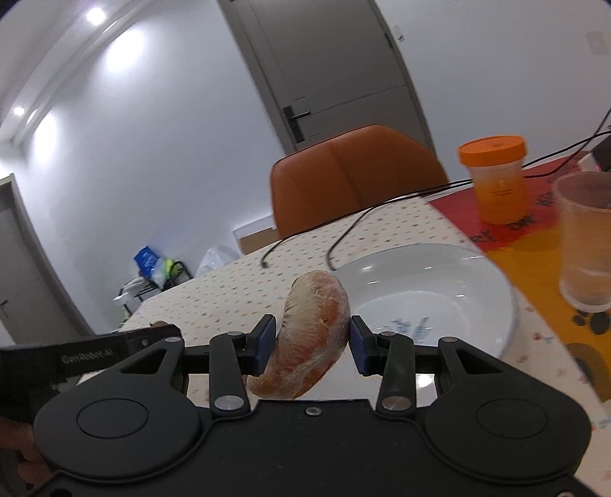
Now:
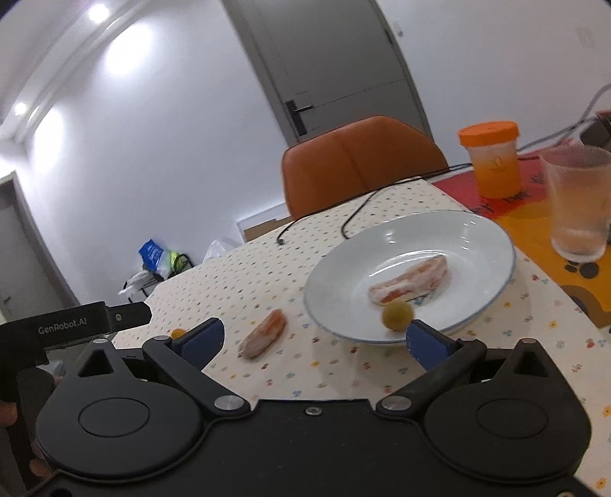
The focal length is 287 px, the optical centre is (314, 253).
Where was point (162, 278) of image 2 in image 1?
[157, 286]
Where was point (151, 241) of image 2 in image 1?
[147, 248]
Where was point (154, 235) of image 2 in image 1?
[149, 242]
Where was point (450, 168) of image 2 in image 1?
[450, 185]
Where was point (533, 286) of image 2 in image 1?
[534, 348]
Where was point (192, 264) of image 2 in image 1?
[187, 272]
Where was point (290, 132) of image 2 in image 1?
[287, 138]
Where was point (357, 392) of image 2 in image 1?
hidden
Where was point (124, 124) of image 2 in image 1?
[120, 128]
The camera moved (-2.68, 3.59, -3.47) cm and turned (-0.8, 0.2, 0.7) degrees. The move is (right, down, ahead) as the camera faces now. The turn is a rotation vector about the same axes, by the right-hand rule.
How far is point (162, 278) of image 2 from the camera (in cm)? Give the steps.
Match in image 1: (157, 286)
Lens distortion: too large to triangulate
Depth ≈ 186.2 cm
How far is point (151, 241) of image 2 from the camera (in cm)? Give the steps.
Match in image 1: (147, 248)
Lens distortion: too large to triangulate
Depth ≈ 185.0 cm
